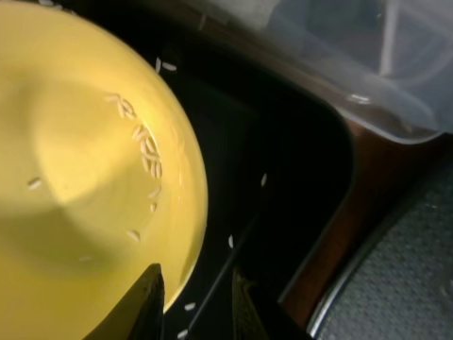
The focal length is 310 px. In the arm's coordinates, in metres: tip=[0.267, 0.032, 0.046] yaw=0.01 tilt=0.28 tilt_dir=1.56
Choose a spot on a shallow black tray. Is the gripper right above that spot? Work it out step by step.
Shallow black tray: at (270, 131)
Going straight down, the gripper lands at: (197, 219)
Offset right in the picture ~ 0.033 m
Offset up in the picture ~ 0.044 m
Picture right, in the arm's axes = (cos(yaw), sin(yaw)) = (cos(0.01), sin(0.01)) = (1.000, 0.010)
Picture up, in the arm's axes = (-sin(yaw), cos(yaw)) = (-0.010, 1.000)
Move = offset right * picture right + offset up * picture up = 0.033 * (1.000, 0.010) + 0.044 * (-0.010, 1.000) = (0.033, 0.044) m
New position = tip + move = (0.267, 0.032) + (0.033, 0.044) = (0.300, 0.076) m
Length of the move = sqrt(0.033**2 + 0.044**2) = 0.055 m
Lined up (within 0.02 m)? 0.055 >= 0.02, so no
